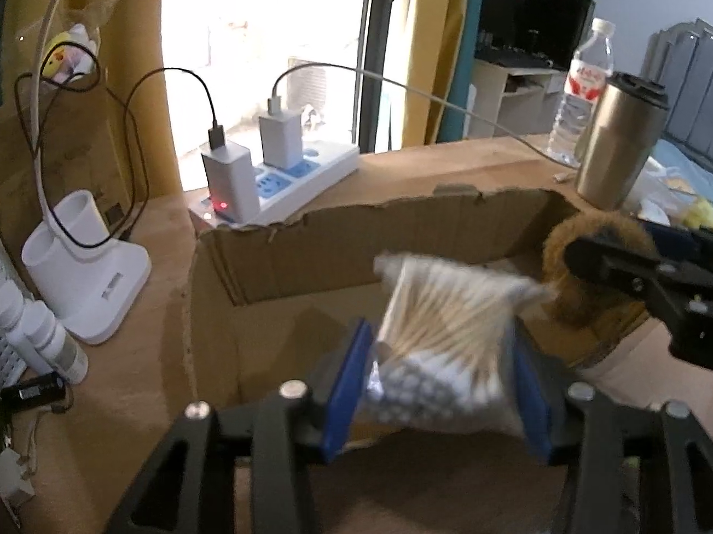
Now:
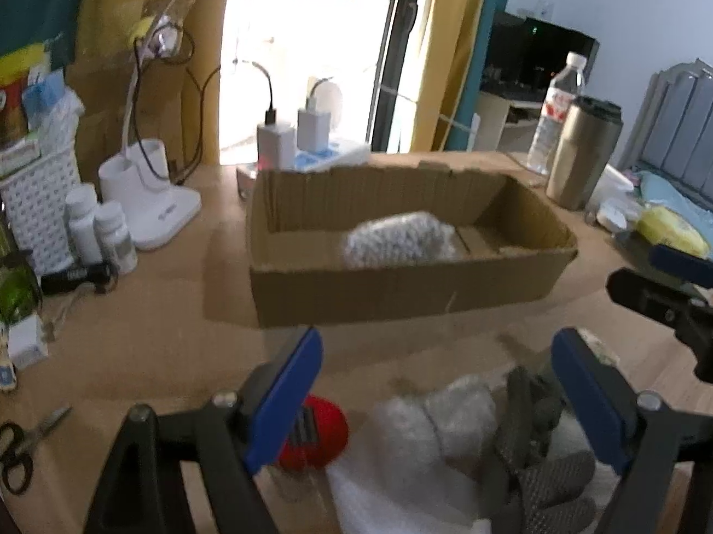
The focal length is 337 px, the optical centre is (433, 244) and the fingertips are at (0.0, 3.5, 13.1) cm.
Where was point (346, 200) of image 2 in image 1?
[333, 250]
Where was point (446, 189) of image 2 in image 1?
[472, 218]
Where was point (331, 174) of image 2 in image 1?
[304, 224]
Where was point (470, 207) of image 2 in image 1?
[502, 236]
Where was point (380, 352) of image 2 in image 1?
[411, 483]
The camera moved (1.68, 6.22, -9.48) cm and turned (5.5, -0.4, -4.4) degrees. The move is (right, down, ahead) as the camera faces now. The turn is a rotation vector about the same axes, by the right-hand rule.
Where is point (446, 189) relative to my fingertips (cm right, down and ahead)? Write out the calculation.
Same point in image 1: (472, 218)
Lens distortion: small
Corrected for the turn = (472, 218) rotated by (-5.5, 0.4, 4.4) degrees = (475, 254)
Shift in y = 254 − 189 = 65 px
Pixels from centre = 254 − 244 = 10 px
Depth = (focal length × move down − pixels from centre × move ahead) ÷ shift = (337 × 6.22 − 10 × (-9.48)) ÷ 65 = (2096.14 − (-94.8)) ÷ 65 = 2190.94 ÷ 65 = 33.7 cm
Right of the camera = (x − centre x) × depth ÷ focal length = (446 − 433) × 33.7 ÷ 337 = 1.3 cm
Down from the camera = (y − centre y) × depth ÷ focal length = (189 − 244) × 33.7 ÷ 337 = -5.5 cm
From the fingertips = (right, down, depth) − fingertips = (1.3, -5.5, 33.7) − (0.0, 3.5, 13.1) = (1.3, -9.0, 20.6) cm
If I closed now, would that point be between the fingertips? no
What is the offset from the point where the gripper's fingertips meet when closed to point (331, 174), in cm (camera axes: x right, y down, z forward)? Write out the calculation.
Same point in image 1: (304, 224)
Lens distortion: small
Corrected for the turn = (304, 224) rotated by (-5.5, 0.4, 4.4) degrees = (308, 247)
Shift in y = 247 − 174 = 73 px
Pixels from centre = 247 − 244 = 3 px
Depth = (focal length × move down − pixels from centre × move ahead) ÷ shift = (337 × 6.22 − 3 × (-9.48)) ÷ 73 = (2096.14 − (-28.44)) ÷ 73 = 2124.58 ÷ 73 = 29.1 cm
Right of the camera ≈ -9.3 cm
Down from the camera ≈ -6.3 cm
From the fingertips = (right, down, depth) − fingertips = (-9.3, -6.3, 29.1) − (0.0, 3.5, 13.1) = (-9.3, -9.8, 16.0) cm
If I closed now, would that point be between the fingertips? no
